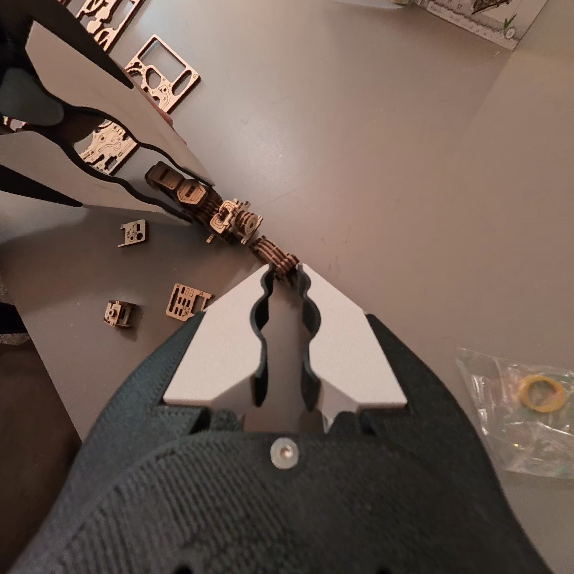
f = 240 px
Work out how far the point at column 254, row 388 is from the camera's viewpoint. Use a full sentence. The range from the camera to the point at column 254, row 388 is 70 millimeters.
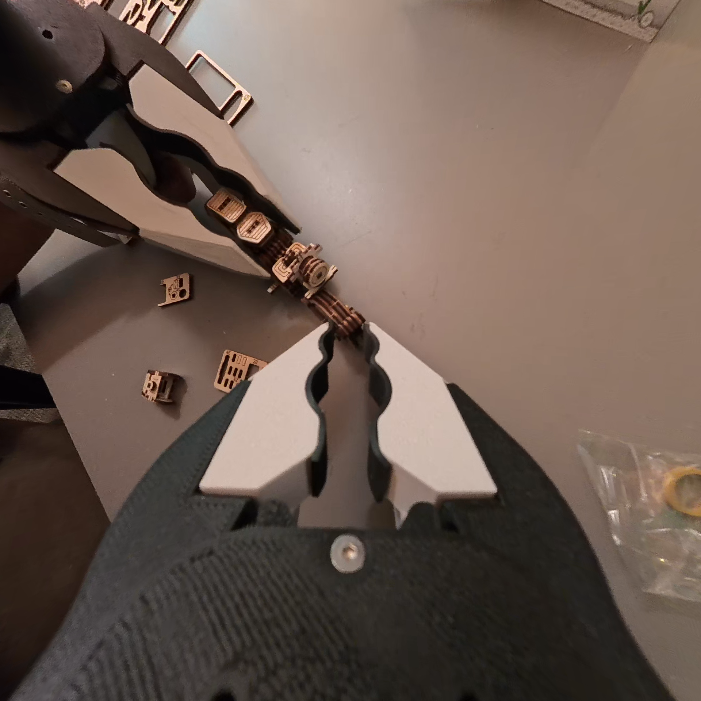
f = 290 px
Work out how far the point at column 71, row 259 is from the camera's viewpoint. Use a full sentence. The range from the camera to the point at column 71, row 259 is 282 millimeters.
